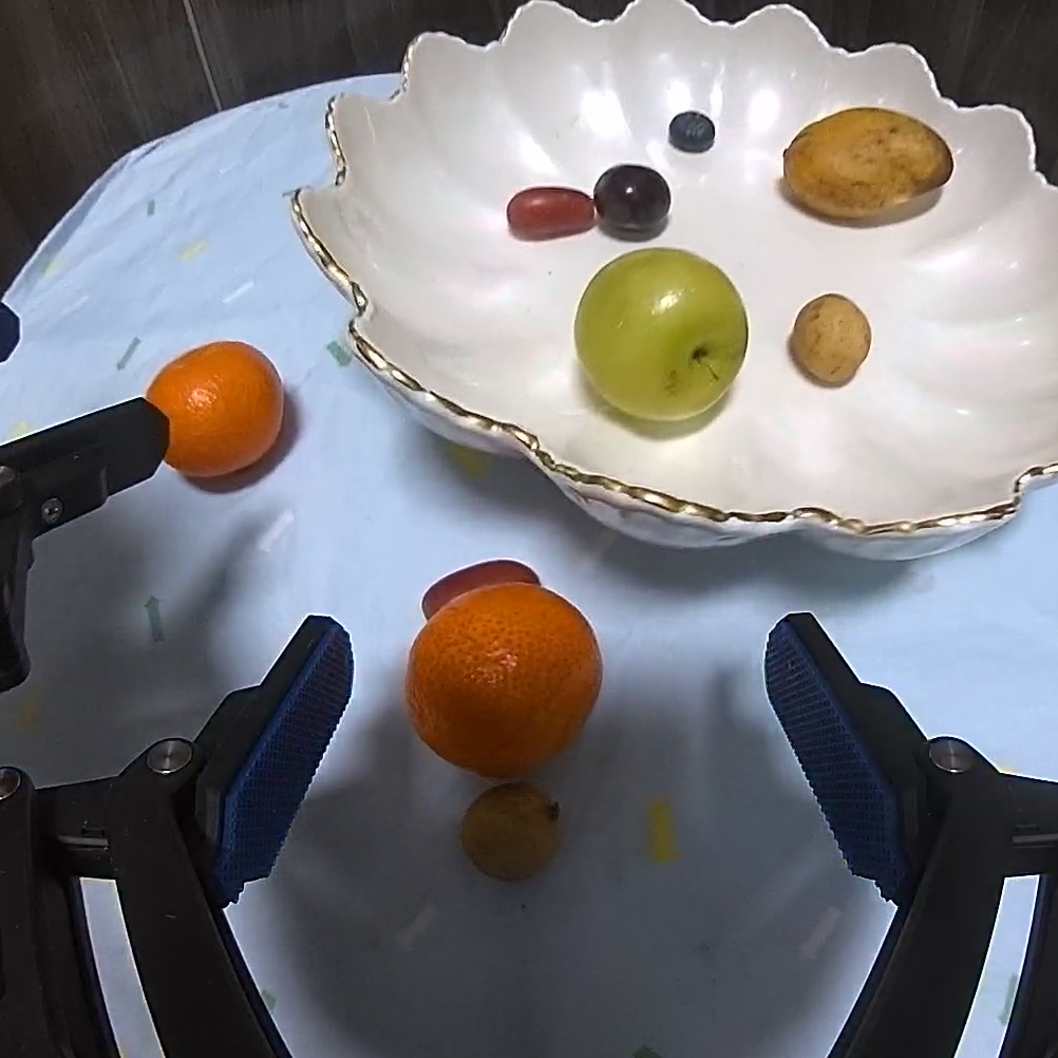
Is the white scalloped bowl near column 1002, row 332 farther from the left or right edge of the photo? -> left
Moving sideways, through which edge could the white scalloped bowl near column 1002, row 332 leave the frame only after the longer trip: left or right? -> left
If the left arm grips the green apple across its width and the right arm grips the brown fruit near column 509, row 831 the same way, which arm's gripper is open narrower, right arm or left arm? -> right arm
